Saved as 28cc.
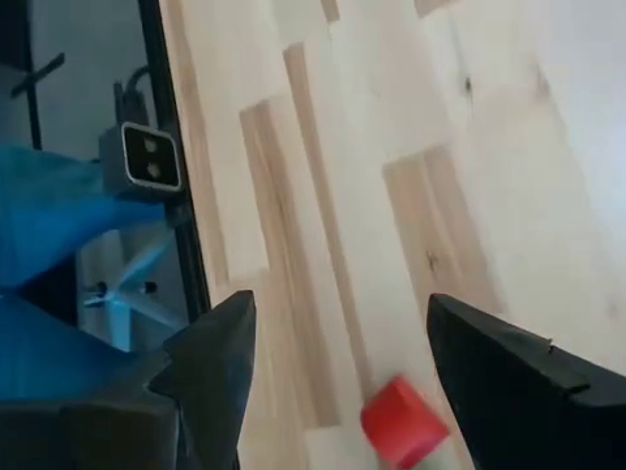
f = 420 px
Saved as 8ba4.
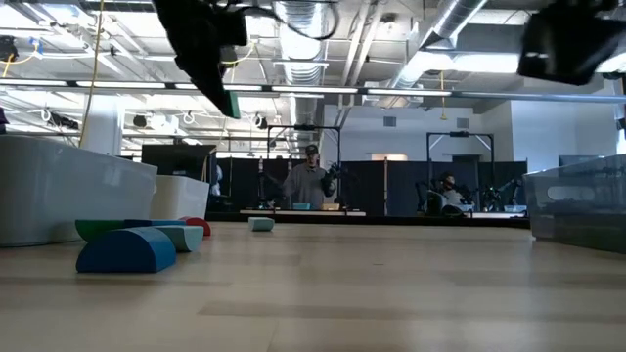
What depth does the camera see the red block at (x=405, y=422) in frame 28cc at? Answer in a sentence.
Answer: Looking through the camera, the red block at (x=405, y=422) in frame 28cc is about 206 mm away.
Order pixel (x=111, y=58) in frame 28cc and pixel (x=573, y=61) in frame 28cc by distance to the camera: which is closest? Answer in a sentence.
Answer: When pixel (x=111, y=58) in frame 28cc and pixel (x=573, y=61) in frame 28cc are compared by distance to the camera, the closer is pixel (x=573, y=61) in frame 28cc.
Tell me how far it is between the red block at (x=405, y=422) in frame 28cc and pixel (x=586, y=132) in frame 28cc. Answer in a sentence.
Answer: The real-world distance between the red block at (x=405, y=422) in frame 28cc and pixel (x=586, y=132) in frame 28cc is approximately 161 mm.
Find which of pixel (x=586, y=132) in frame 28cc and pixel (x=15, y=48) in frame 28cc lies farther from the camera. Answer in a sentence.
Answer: Of the pair pixel (x=586, y=132) in frame 28cc and pixel (x=15, y=48) in frame 28cc, the one farther out is pixel (x=15, y=48) in frame 28cc.
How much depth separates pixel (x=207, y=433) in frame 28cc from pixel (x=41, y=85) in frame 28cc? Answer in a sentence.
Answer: Along the optical axis, pixel (x=41, y=85) in frame 28cc is offset behind pixel (x=207, y=433) in frame 28cc by 1839 mm.
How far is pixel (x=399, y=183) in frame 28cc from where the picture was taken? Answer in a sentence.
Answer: The camera depth at pixel (x=399, y=183) in frame 28cc is 237 mm.
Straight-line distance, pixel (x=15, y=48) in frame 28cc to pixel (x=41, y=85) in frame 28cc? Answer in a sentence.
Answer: In the real scene, pixel (x=15, y=48) in frame 28cc and pixel (x=41, y=85) in frame 28cc are separated by 237 mm, point to point.
